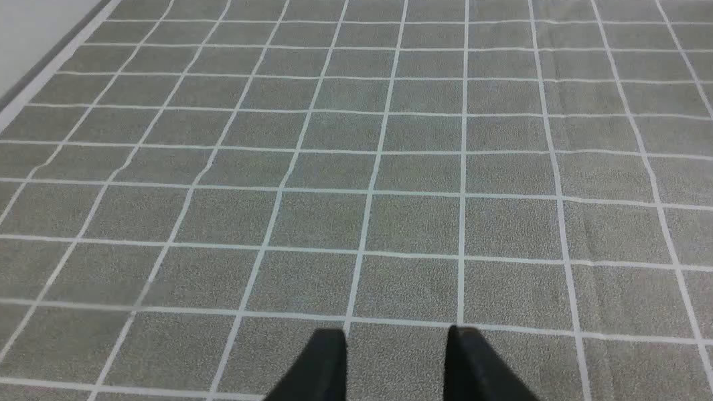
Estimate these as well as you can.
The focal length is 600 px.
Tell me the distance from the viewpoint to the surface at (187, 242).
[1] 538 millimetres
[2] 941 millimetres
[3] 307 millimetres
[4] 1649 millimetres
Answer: 3
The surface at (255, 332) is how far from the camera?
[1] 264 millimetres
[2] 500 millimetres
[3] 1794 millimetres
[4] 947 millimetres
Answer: 1
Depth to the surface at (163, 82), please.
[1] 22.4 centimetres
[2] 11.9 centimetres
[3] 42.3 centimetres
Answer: 3
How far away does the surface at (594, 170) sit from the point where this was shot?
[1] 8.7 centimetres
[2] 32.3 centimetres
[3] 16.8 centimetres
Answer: 2
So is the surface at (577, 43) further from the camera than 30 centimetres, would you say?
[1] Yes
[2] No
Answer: 1
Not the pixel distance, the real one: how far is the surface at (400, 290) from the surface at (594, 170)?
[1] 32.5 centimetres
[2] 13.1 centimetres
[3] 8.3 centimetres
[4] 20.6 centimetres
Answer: 2
